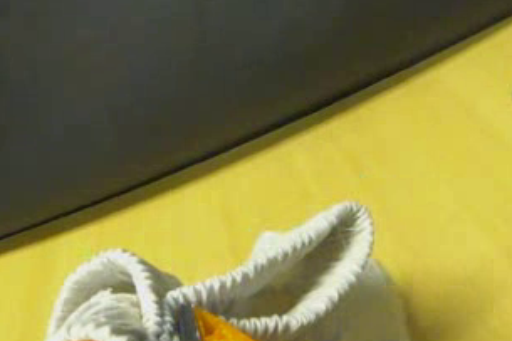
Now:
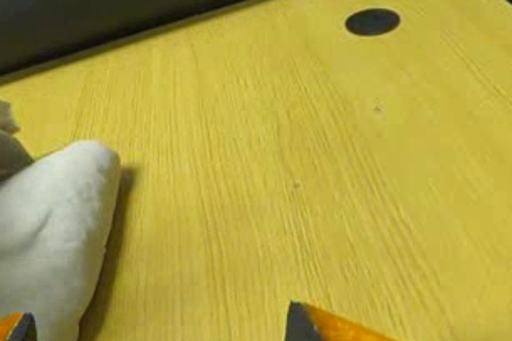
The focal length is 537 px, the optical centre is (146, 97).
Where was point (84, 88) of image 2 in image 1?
[225, 209]
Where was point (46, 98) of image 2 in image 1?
[180, 226]
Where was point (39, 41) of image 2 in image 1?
[156, 159]
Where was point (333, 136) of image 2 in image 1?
out of view
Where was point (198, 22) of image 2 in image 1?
[341, 115]
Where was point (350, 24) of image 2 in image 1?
out of view
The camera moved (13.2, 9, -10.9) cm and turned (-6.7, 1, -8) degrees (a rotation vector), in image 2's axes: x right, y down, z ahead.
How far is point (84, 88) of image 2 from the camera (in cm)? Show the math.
Match in image 1: (225, 209)
Lens distortion: too large to triangulate
Depth ~ 61.1 cm
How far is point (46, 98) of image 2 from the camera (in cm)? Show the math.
Match in image 1: (180, 226)
Lens distortion: too large to triangulate
Depth ~ 62.1 cm
